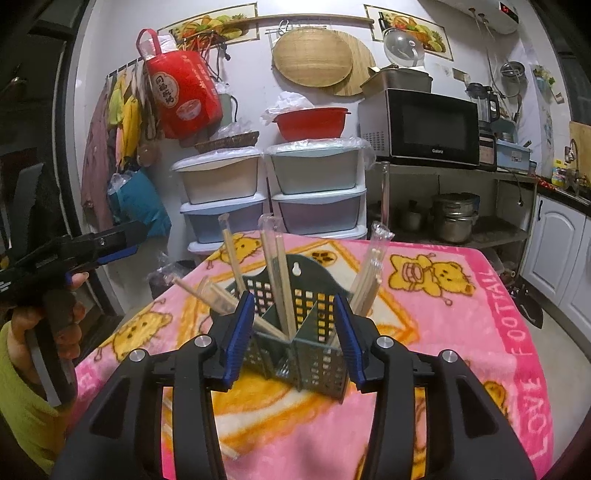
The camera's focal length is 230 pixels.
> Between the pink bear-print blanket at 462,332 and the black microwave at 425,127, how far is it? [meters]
Around 0.687 m.
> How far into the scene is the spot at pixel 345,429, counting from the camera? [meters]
The spot at pixel 345,429 sits about 0.190 m away.
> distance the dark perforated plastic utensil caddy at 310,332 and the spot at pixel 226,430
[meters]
Close to 0.170 m.
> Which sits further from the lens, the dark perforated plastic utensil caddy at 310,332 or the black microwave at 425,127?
That's the black microwave.
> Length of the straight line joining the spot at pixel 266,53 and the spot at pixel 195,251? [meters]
Approximately 0.992 m.
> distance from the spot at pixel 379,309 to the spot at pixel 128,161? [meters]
That's roughly 1.182 m.
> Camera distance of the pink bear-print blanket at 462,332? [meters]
It's 0.281 m away.
